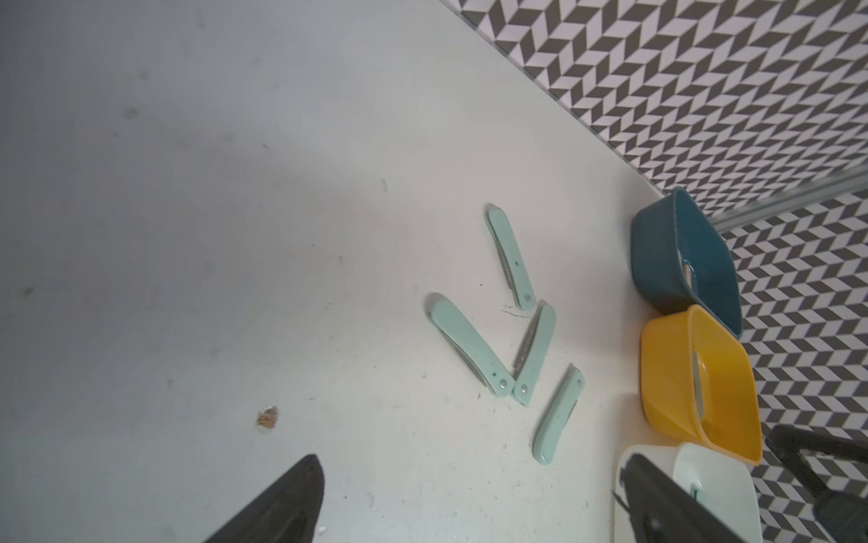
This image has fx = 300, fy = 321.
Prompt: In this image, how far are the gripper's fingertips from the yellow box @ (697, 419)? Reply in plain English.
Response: About 376 mm straight-line.

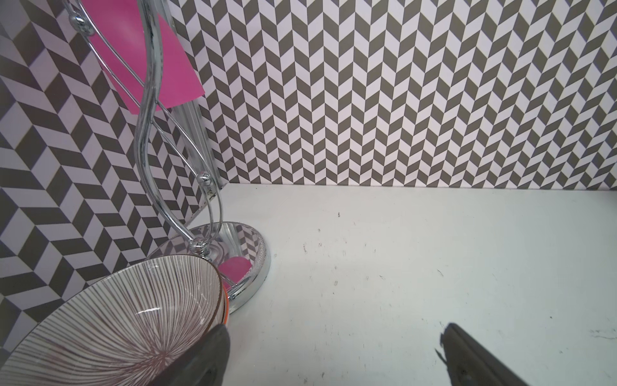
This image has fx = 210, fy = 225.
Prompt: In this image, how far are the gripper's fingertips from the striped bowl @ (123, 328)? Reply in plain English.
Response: About 219 mm straight-line.

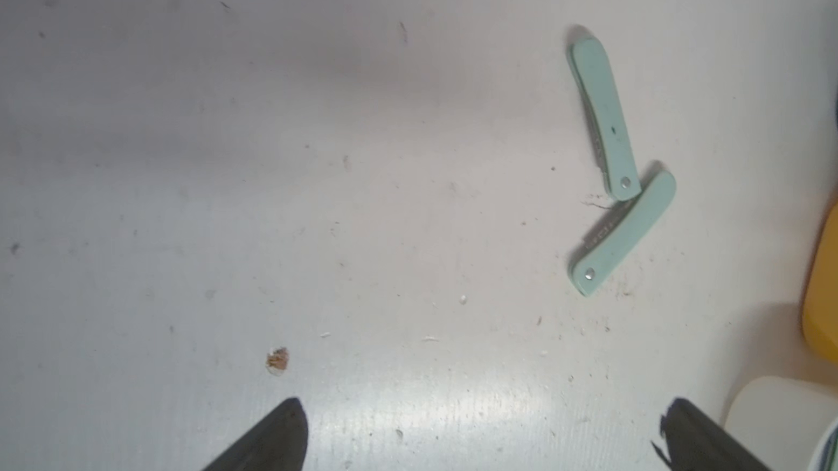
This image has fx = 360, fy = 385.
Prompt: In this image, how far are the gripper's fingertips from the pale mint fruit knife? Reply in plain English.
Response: About 173 mm straight-line.

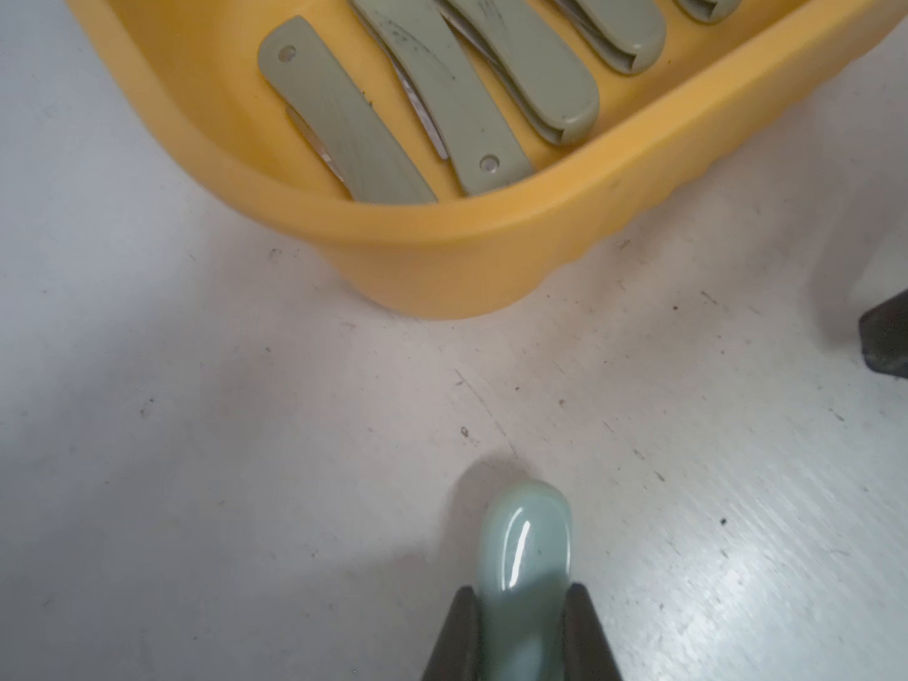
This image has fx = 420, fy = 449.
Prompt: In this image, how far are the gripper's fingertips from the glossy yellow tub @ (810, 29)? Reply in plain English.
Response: About 120 mm straight-line.

